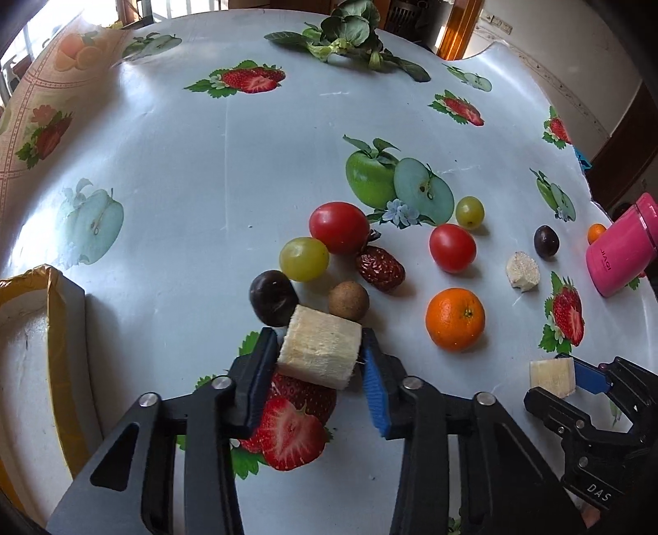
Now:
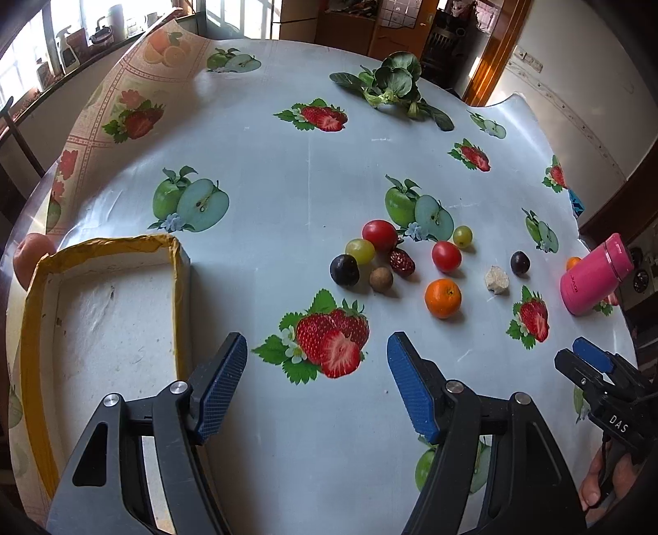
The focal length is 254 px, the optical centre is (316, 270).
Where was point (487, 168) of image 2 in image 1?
[481, 122]
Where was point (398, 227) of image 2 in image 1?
[370, 211]
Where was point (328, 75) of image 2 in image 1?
[263, 36]
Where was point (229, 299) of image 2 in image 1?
[127, 360]
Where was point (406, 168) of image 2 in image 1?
[373, 125]
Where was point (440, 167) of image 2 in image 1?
[421, 122]
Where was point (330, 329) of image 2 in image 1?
[271, 399]
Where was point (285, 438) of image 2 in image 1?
out of view
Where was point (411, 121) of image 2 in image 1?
[374, 73]
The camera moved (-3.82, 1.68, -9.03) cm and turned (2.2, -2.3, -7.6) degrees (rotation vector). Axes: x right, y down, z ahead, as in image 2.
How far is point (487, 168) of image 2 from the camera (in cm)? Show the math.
In image 1: (481, 122)
Lens distortion: too large to triangulate
Depth by eye ≈ 31.8 cm
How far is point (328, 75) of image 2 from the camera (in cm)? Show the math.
In image 1: (263, 36)
Lens distortion: too large to triangulate
Depth by eye ≈ 31.4 cm
